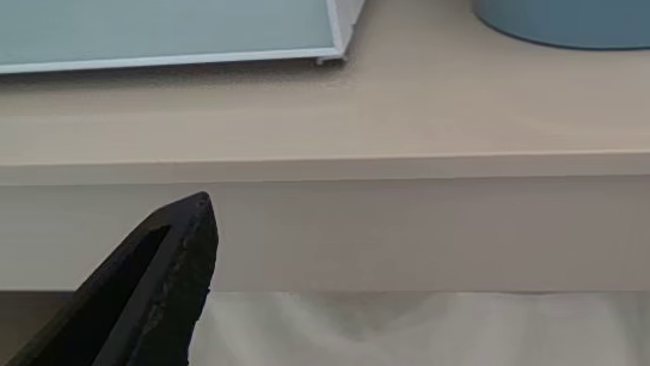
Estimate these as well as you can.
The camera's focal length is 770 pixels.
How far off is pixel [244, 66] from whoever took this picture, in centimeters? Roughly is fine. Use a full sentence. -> From where the picture was taken, pixel [244, 66] is about 54 centimeters away.
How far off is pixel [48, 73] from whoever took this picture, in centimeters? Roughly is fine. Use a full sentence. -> From where the picture was taken, pixel [48, 73] is about 58 centimeters away.
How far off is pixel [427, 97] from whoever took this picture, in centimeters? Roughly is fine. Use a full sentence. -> From where the picture was taken, pixel [427, 97] is about 47 centimeters away.
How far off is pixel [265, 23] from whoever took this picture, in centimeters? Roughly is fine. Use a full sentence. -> From where the picture was taken, pixel [265, 23] is about 50 centimeters away.
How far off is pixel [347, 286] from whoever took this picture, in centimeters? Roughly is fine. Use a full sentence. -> From where the picture was taken, pixel [347, 286] is about 49 centimeters away.
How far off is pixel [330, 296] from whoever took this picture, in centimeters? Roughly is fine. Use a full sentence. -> From where the picture was taken, pixel [330, 296] is about 64 centimeters away.
